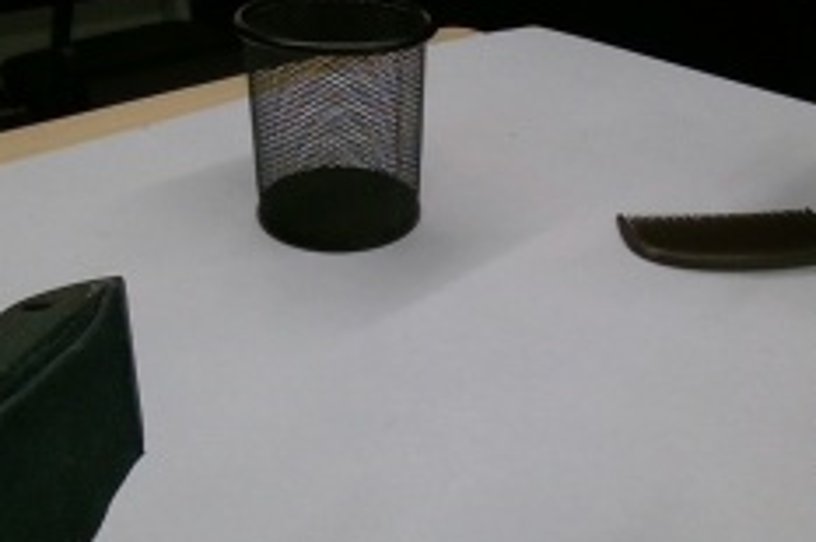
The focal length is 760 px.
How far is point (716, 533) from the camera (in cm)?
23.7
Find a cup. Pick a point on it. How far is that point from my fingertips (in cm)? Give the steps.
Where the fingertips would meet: pixel (501, 324), depth ≈ 11.2 cm
Cup: pixel (323, 99), depth ≈ 31.9 cm
Ahead = object depth - fingertip depth = 31.9 - 11.2 = 20.7 cm
Right of the fingertips ≈ -5.6 cm
Down from the fingertips ≈ -9.1 cm
Total distance = √(ahead² + right² + down²) = √(20.7² + (-5.6)² + (-9.1)²) = 23.3 cm
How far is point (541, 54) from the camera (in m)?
0.63
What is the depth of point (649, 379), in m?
0.30
